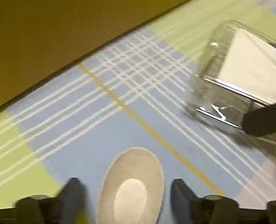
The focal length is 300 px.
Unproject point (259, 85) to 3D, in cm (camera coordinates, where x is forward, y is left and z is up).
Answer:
(17.5, -7.7, 1.7)

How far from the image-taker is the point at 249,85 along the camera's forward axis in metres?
0.175

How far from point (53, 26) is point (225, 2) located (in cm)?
20.6

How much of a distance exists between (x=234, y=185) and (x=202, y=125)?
0.159 feet

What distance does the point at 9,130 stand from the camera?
7.44 inches

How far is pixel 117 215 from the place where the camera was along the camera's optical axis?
0.144m

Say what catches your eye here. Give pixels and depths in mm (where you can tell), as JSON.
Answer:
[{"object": "box", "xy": [244, 75], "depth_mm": 178}, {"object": "white ceramic spoon", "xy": [131, 204]}]

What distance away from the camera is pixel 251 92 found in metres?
0.172

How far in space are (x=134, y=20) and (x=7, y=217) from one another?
198mm

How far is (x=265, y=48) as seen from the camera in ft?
0.623

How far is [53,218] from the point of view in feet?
0.322

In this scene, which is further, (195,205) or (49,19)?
(49,19)

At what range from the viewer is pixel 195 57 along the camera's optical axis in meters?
0.245

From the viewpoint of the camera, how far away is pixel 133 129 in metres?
0.198

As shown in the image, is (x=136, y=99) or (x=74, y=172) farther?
(x=136, y=99)

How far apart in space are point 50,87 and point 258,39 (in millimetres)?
155

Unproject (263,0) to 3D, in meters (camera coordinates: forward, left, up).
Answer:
(0.318, -0.153, 0.135)

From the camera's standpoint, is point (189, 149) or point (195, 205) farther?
point (189, 149)
